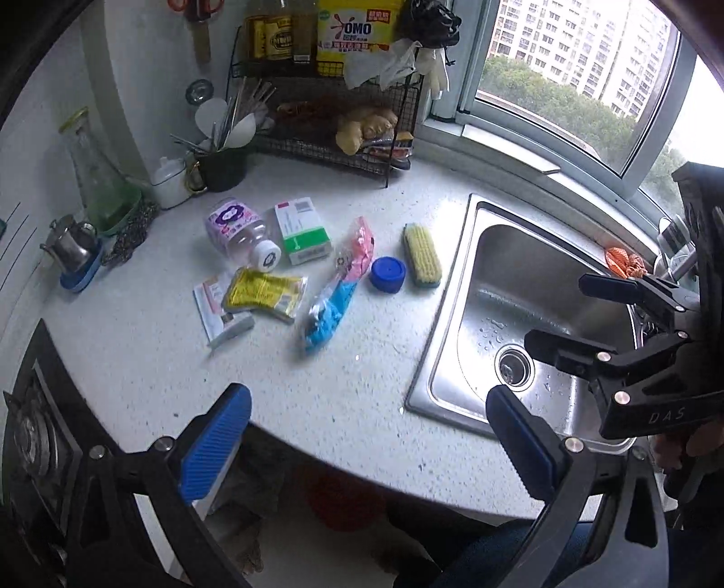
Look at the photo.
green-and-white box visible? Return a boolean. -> True
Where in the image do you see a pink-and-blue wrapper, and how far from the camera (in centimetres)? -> column 337, row 285, 30 cm
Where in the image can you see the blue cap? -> column 386, row 274
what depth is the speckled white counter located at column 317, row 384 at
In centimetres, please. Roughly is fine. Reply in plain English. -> The speckled white counter located at column 317, row 384 sits about 28 cm away.
